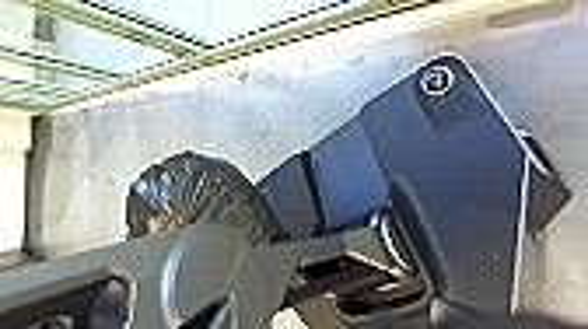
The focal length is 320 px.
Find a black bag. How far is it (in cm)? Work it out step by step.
Pixel: (197, 187)
Endpoints: (131, 194), (264, 201)
Size in the image = √((264 - 131)² + (201 - 194)²) = 133 px
Real size ≈ 24.1 cm
Depth = focal length · real size / size in the image = 320 · 24.1 / 133 = 58.0 cm
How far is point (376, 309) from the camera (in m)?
0.600
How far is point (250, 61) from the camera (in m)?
1.321
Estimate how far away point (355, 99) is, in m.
0.976
